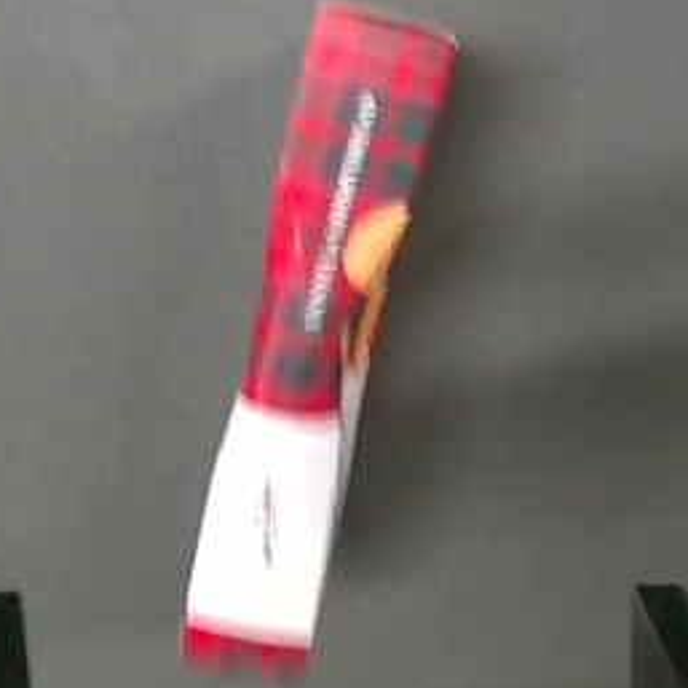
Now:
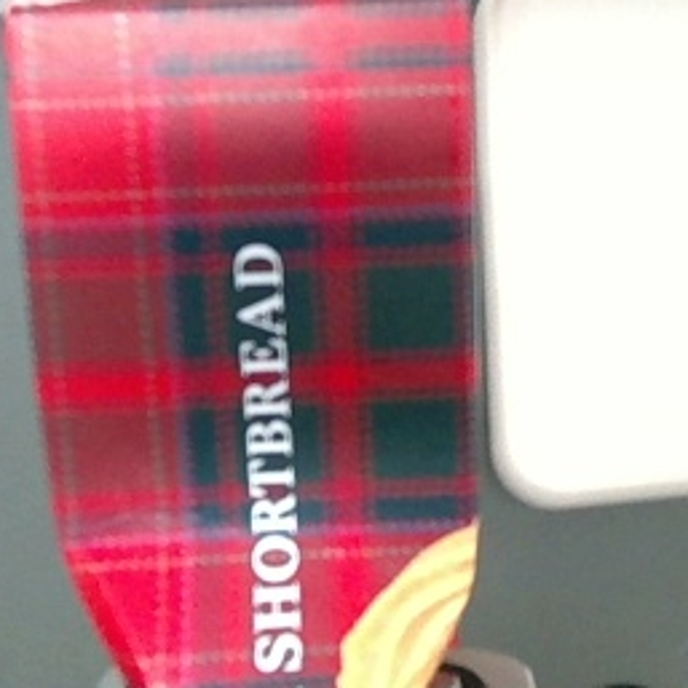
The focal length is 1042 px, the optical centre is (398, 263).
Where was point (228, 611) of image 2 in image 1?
moved
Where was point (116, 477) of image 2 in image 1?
moved
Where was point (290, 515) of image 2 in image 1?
moved
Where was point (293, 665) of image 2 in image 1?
moved
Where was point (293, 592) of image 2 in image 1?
moved
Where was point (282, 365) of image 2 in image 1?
moved
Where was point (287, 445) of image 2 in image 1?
moved
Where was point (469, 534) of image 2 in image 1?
moved
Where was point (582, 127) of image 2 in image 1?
out of view
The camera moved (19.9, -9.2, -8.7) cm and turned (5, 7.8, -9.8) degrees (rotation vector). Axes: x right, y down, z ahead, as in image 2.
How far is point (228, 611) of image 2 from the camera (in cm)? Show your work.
In image 1: it moved, so can't triangulate
Estimated depth ≈ 8.9 cm
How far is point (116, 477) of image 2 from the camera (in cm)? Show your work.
In image 1: it moved, so can't triangulate
Estimated depth ≈ 8.7 cm
